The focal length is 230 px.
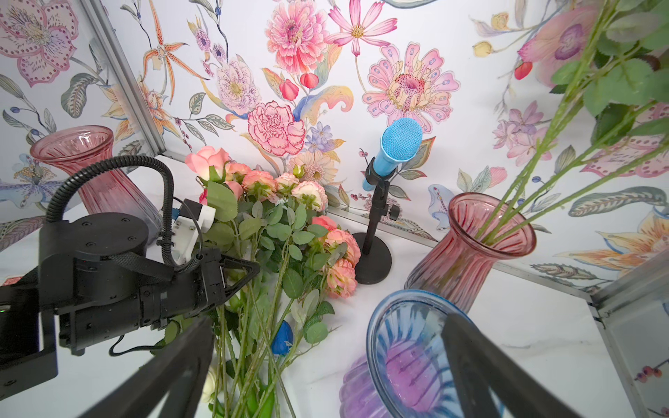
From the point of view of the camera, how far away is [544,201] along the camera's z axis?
421 mm

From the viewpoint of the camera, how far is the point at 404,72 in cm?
38.4

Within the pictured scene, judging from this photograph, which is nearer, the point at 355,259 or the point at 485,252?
the point at 485,252

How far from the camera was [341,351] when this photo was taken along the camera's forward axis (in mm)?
372

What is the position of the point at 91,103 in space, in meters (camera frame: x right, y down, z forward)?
(-0.593, -0.225, 0.586)

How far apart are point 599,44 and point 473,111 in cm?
16.5

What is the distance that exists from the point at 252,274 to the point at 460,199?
31.6cm

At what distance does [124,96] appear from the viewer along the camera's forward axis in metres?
0.642

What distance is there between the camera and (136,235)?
0.710 ft

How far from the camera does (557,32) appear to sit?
29.6 centimetres

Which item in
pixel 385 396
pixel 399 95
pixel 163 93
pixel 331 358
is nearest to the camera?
pixel 385 396

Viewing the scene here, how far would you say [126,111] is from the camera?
25.98 inches

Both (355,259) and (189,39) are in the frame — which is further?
(189,39)

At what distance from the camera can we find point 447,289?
0.347 meters

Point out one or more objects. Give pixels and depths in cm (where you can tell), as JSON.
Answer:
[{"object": "ribbed blue-purple glass vase", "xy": [402, 314]}, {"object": "pink flowers", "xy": [275, 235], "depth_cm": 44.3}]

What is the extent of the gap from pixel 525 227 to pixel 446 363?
193mm

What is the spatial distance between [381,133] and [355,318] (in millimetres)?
324

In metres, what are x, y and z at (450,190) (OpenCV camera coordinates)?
(0.250, -0.019, 0.472)
